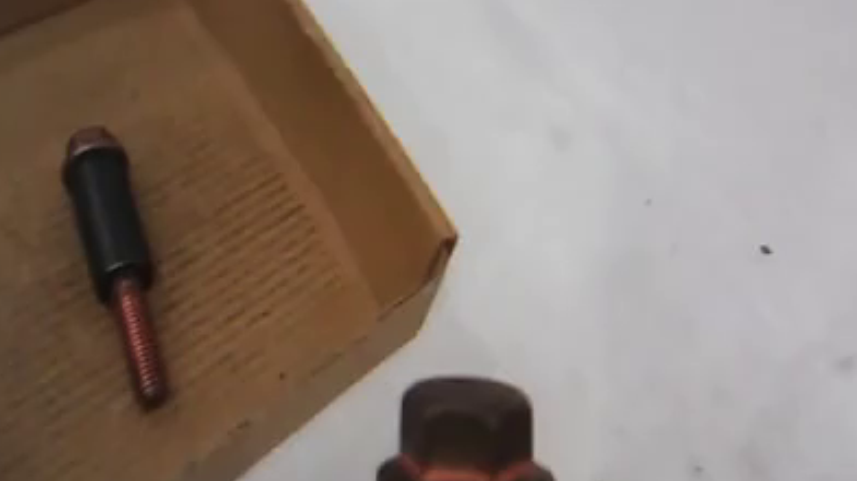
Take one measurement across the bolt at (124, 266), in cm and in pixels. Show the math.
Physical size ≈ 1.6 cm
Edge pixels: (90, 274), (151, 260)
Apparent size = √((151 − 90)² + (274 − 260)²) = 63 px
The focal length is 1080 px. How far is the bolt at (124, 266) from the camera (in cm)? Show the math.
Depth = focal length × physical size ÷ apparent size = 1080 × 1.6 ÷ 63 = 27.4 cm
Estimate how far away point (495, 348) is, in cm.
31.6
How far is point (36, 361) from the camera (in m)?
0.27
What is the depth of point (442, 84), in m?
0.37
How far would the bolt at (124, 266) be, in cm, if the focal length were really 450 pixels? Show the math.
Depth = focal length × physical size ÷ apparent size = 450 × 1.6 ÷ 63 = 11.4 cm
